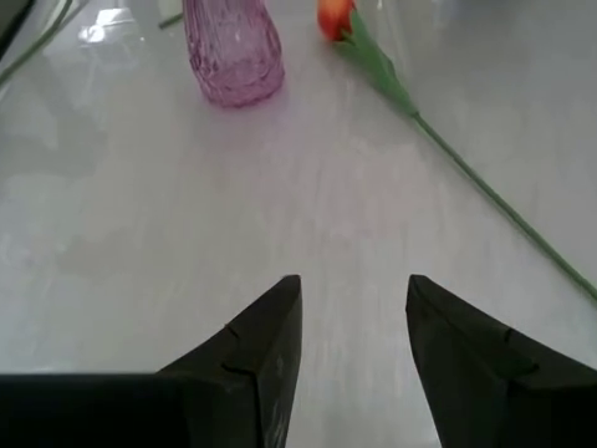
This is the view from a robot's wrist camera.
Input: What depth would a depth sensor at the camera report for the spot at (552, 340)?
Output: 18.5 cm
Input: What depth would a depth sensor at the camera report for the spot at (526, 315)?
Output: 19.3 cm
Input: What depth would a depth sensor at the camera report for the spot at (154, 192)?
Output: 27.5 cm
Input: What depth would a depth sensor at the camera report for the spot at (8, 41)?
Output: 41.3 cm
